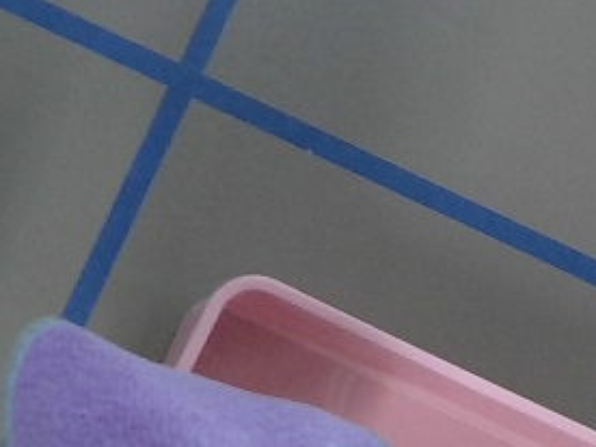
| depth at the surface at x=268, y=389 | 38.9 cm. |
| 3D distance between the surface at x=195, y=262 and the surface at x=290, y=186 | 4.8 cm. |
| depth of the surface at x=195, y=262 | 38.7 cm. |
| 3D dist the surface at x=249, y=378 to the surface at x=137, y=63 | 13.0 cm. |
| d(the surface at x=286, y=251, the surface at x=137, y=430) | 20.0 cm. |
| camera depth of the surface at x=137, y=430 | 20.0 cm. |
